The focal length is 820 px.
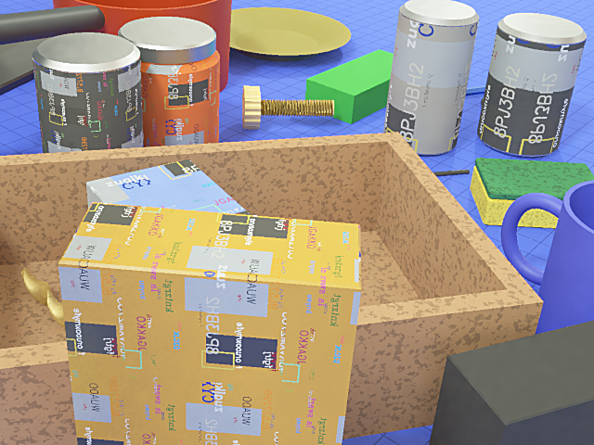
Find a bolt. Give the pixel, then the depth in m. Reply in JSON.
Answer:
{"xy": [278, 108], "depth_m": 0.727}

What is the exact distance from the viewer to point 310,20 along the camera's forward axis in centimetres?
97.4

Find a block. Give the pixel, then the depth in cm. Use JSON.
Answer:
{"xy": [355, 86], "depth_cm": 76.2}

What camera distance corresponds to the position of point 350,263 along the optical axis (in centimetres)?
25.4

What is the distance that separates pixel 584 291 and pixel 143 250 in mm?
294

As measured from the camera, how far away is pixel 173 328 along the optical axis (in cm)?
25.6

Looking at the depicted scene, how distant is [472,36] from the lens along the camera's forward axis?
2.177 feet

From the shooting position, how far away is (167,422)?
0.908 ft

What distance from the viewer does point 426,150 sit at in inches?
27.65

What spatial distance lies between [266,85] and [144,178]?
366 millimetres

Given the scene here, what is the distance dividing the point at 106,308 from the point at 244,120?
1.571 feet

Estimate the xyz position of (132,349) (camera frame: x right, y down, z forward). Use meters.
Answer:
(-0.053, 0.040, 0.261)

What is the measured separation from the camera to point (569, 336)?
398 millimetres

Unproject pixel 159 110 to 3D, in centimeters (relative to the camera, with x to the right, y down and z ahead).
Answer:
(-10.6, -8.6, 62.9)

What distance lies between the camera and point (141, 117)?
1.975 ft

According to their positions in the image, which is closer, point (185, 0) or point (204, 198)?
point (204, 198)

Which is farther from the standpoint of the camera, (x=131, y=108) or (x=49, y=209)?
(x=131, y=108)

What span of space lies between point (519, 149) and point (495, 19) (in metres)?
0.424

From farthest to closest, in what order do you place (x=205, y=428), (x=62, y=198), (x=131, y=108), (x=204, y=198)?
(x=131, y=108), (x=62, y=198), (x=204, y=198), (x=205, y=428)
